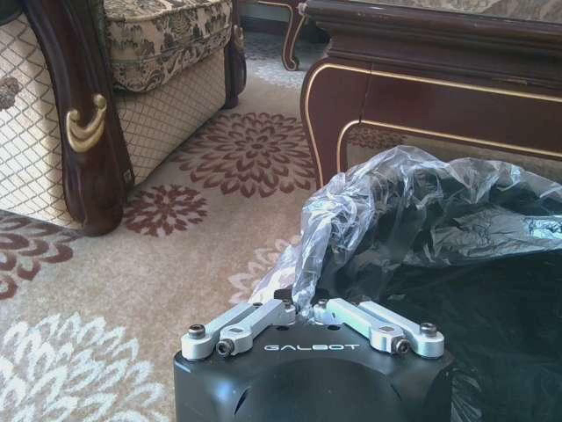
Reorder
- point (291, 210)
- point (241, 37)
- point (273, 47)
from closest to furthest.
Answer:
point (291, 210), point (241, 37), point (273, 47)

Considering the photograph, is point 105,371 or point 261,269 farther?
point 261,269

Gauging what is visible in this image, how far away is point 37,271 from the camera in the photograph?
717mm

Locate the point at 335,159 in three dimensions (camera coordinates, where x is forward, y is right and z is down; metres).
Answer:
(0.720, 0.112, -0.117)

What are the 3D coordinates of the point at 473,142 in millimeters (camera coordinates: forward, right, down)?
(622, 347, -132)

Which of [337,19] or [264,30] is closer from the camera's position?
[337,19]

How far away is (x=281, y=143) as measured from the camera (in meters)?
1.211

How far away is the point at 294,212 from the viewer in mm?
922

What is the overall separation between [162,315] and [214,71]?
0.849 metres

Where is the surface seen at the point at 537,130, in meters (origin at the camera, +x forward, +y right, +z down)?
(0.581, 0.434, -0.145)

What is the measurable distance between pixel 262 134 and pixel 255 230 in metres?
0.524

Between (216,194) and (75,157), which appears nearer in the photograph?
(75,157)

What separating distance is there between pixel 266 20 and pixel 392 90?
215.7 cm

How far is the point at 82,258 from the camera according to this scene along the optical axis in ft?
2.463

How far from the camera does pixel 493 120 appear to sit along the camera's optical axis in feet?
1.934

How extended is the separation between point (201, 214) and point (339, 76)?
1.585 ft

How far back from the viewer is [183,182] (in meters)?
0.996

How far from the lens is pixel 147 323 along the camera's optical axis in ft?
2.107

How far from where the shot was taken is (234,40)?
1.238m

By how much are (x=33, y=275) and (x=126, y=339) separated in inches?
10.60

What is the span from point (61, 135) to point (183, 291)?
37.0cm

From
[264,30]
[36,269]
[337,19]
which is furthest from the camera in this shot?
[264,30]

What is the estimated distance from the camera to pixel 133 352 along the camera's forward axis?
0.597 meters
